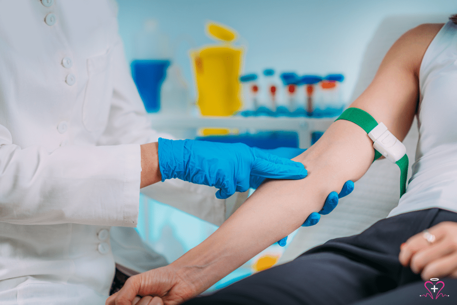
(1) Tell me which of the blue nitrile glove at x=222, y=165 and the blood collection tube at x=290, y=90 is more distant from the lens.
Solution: The blood collection tube
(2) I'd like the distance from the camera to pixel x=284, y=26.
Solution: About 41.5 in
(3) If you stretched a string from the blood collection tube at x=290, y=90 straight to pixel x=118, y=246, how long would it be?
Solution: About 19.6 in
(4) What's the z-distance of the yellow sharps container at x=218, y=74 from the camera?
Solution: About 38.7 in
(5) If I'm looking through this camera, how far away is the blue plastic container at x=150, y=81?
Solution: About 41.7 in
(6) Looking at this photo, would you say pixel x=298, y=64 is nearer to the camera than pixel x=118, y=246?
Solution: No
